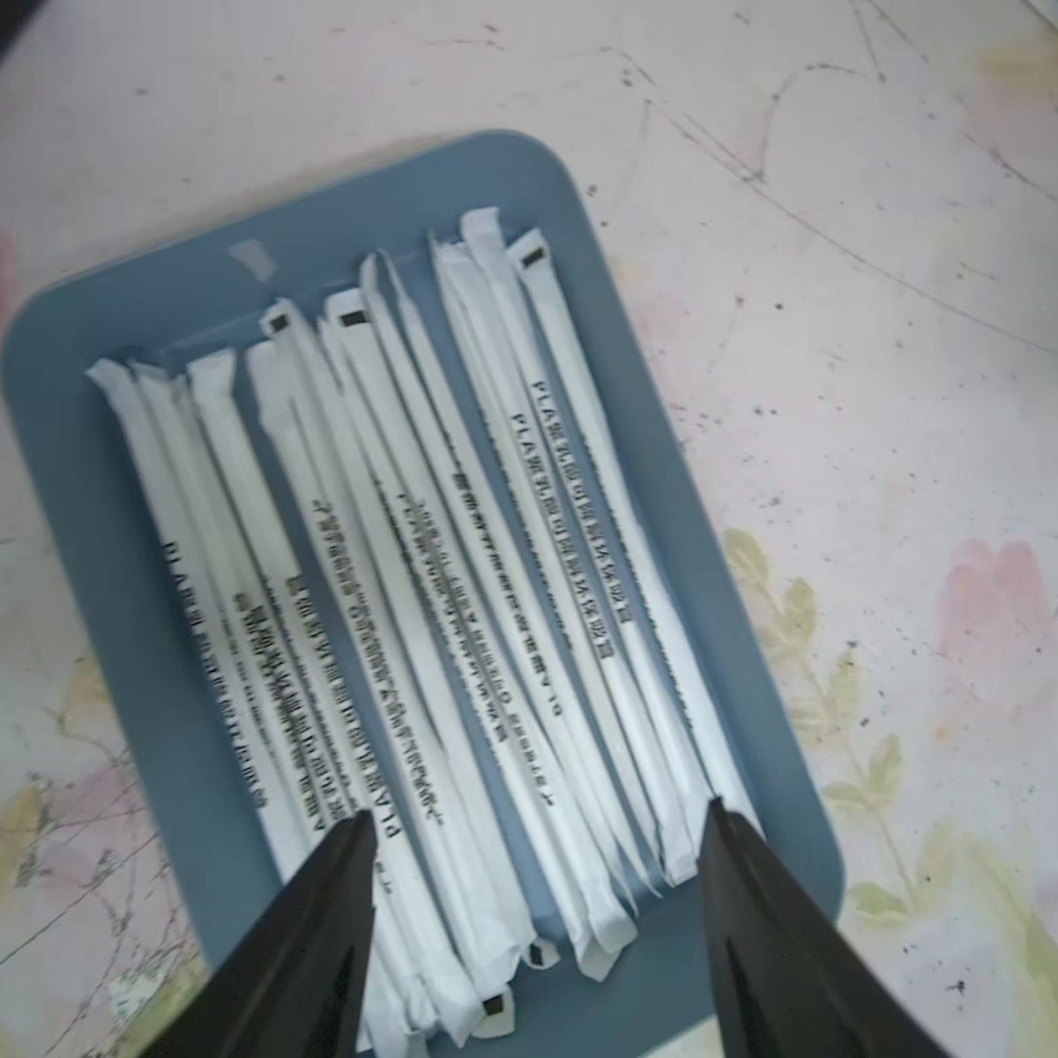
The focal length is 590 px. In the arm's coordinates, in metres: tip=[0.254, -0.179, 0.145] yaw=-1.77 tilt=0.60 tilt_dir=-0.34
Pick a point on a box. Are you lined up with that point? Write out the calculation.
Box: pixel (108, 585)
Going straight down, the gripper lands at: (511, 712)
Gap right in the image ~ -0.119 m
Gap up in the image ~ 0.041 m
Image right, in the arm's axes = (cos(yaw), sin(yaw)) = (cos(-1.77), sin(-1.77)) = (-0.198, -0.980)
Image up, in the arm's axes = (-sin(yaw), cos(yaw)) = (0.980, -0.198)
Move = gap right * image right + gap up * image up = -0.119 * (-0.198, -0.980) + 0.041 * (0.980, -0.198) = (0.064, 0.109) m
Goal = tip + move = (0.254, -0.179) + (0.064, 0.109) = (0.318, -0.070) m
Length of the move = sqrt(0.064**2 + 0.109**2) = 0.126 m
Lined up (within 0.02 m)? 0.126 >= 0.02, so no
